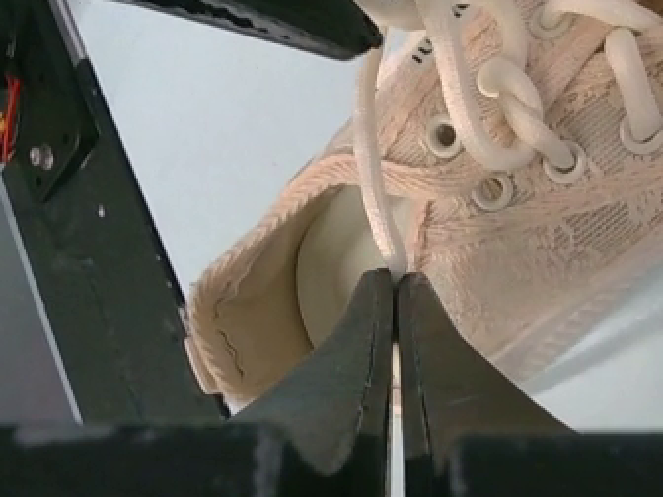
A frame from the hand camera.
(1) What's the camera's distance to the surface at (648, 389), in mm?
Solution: 206 mm.
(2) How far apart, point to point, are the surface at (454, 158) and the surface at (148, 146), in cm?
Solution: 24.5 cm.
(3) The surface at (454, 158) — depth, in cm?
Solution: 15.5 cm.
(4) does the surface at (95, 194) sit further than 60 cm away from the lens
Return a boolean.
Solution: False
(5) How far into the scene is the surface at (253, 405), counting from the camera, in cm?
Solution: 8.8 cm.
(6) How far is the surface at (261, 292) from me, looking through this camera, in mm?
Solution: 219 mm.
